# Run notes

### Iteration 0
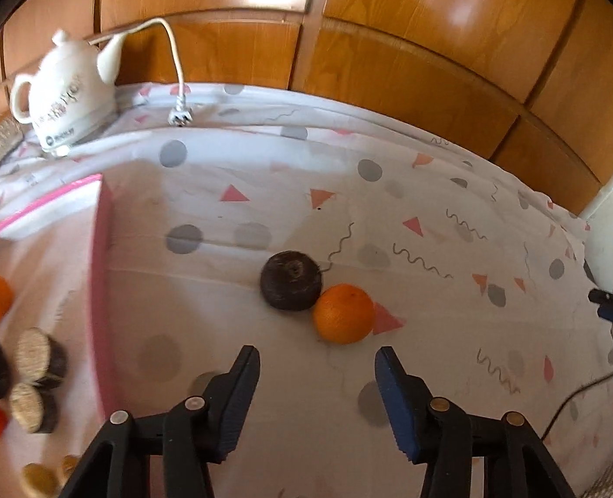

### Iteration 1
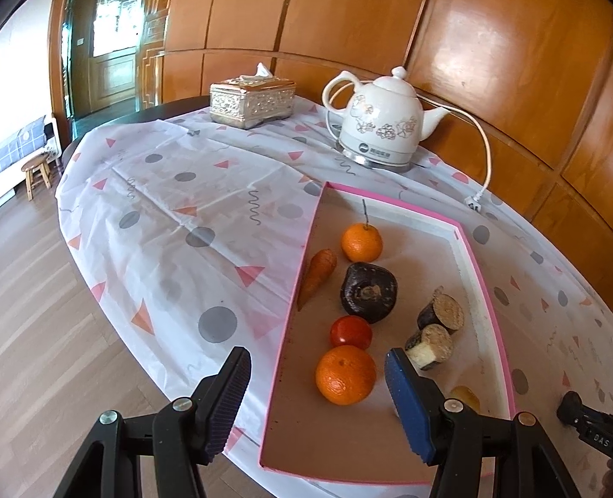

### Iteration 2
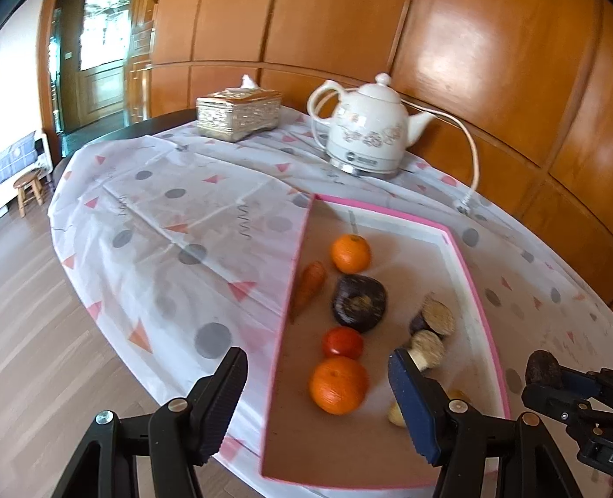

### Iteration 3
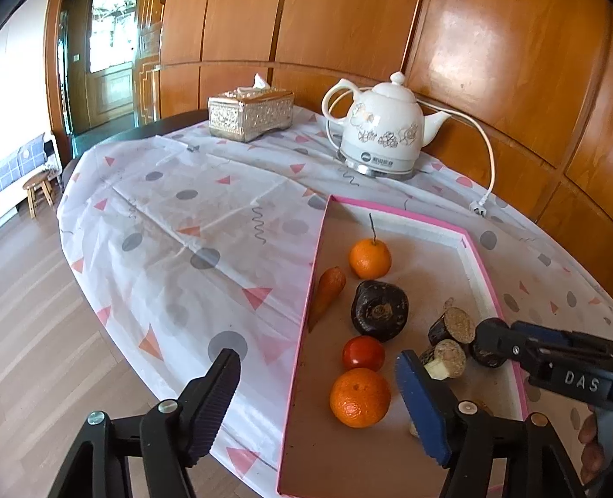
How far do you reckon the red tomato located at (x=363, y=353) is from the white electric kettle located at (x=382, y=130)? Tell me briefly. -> Approximately 0.368 meters.
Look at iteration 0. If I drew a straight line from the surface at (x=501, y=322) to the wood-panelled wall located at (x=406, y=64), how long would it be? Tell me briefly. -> approx 0.374 meters
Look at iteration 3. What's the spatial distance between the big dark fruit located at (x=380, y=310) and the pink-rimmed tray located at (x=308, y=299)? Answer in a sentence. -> I get 0.056 meters.
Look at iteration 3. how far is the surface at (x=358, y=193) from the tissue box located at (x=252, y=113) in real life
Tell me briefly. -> Just about 0.291 meters.
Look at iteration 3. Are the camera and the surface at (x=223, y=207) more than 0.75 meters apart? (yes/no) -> No
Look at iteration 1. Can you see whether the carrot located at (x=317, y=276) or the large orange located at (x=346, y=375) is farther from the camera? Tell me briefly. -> Looks like the carrot.
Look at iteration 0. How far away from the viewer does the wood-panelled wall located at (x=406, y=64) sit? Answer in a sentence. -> I'd estimate 0.317 meters.
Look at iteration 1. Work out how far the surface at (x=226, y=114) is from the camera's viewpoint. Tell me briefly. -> 0.507 meters from the camera.
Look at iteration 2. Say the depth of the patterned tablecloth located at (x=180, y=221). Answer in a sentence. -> I'd say 0.296 meters.
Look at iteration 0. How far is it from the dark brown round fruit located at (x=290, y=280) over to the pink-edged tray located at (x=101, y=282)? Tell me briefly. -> Around 0.137 meters, point to point.
